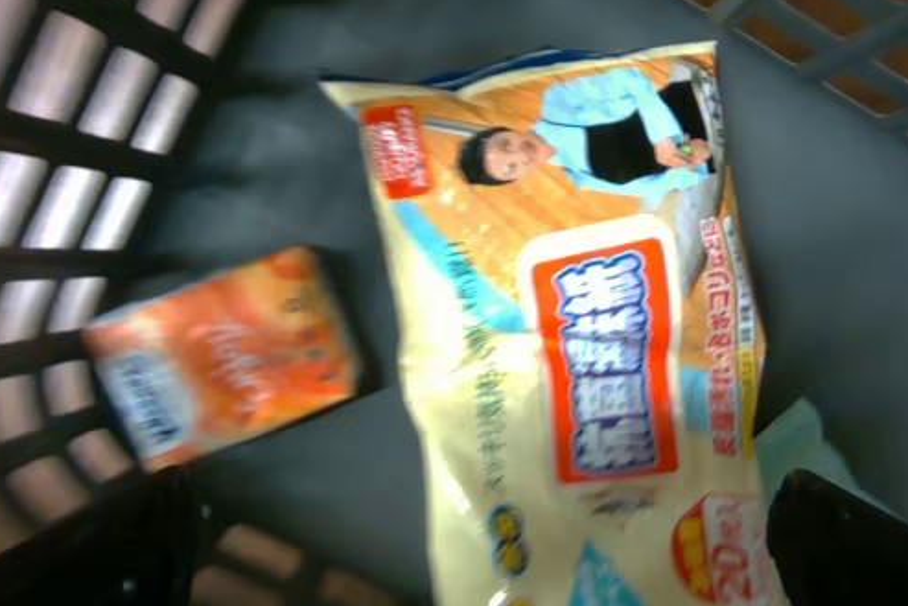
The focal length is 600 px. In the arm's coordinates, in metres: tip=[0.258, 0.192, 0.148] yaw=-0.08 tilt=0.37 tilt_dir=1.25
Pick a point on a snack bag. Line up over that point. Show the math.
Snack bag: at (581, 349)
Going straight down, the gripper lands at: (450, 373)
Gap right in the picture ≈ 0.041 m
Gap up in the picture ≈ 0.007 m
Picture right, in the arm's axes = (cos(yaw), sin(yaw)) = (cos(-0.08), sin(-0.08)) = (0.997, -0.080)
Picture up, in the arm's axes = (-sin(yaw), cos(yaw)) = (0.080, 0.997)
Move = gap right × picture right + gap up × picture up = 0.041 × (0.997, -0.080) + 0.007 × (0.080, 0.997) = (0.041, 0.004) m
Goal = tip + move = (0.258, 0.192) + (0.041, 0.004) = (0.299, 0.196) m
Length of the move = √(0.041² + 0.004²) = 0.041 m
Lined up before the move (within 0.02 m)? 0.041 ≥ 0.02, so no
